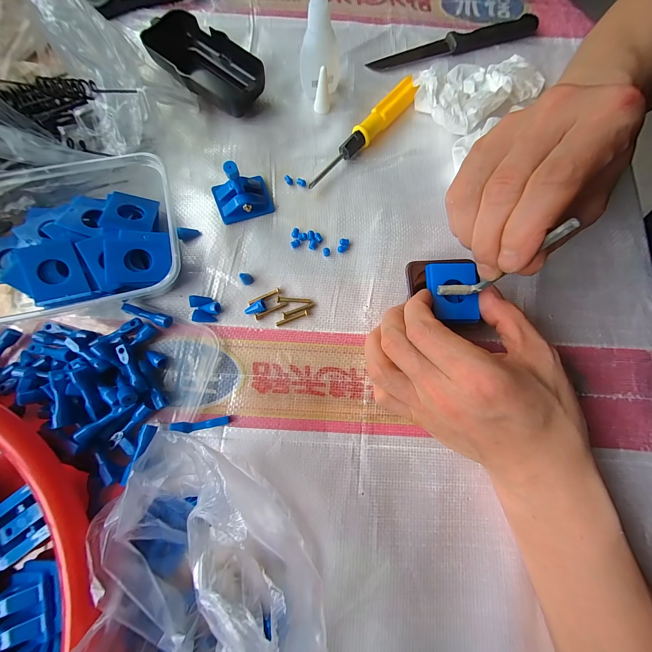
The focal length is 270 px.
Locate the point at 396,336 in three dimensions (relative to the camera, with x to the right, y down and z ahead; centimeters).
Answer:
(4.4, 0.6, 17.2)

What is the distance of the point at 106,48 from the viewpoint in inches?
7.93

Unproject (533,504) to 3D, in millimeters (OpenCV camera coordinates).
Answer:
(119, 102, 157)

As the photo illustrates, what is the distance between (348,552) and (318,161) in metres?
0.31

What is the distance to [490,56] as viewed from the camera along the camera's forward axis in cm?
28.2

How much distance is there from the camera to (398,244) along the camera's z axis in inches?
9.16

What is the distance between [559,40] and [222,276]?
0.42 metres

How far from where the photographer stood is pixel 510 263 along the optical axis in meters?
0.14

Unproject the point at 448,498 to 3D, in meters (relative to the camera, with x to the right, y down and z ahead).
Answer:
(0.087, 0.122, 0.194)

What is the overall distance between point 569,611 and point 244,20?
0.53 m

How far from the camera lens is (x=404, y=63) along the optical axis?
0.893 feet

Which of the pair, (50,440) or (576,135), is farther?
(50,440)

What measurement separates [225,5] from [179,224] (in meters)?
0.25

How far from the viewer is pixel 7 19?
21.7 cm

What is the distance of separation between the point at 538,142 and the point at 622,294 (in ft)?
0.59

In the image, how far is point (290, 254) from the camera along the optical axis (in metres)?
0.23

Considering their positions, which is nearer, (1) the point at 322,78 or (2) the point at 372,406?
(2) the point at 372,406

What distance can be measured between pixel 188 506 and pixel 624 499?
289mm

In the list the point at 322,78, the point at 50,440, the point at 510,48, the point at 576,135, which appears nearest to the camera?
the point at 576,135

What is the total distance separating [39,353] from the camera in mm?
200

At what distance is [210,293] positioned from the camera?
221 millimetres

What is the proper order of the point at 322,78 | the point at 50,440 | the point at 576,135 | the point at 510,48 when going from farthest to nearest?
1. the point at 510,48
2. the point at 322,78
3. the point at 50,440
4. the point at 576,135

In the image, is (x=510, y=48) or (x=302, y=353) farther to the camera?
(x=510, y=48)
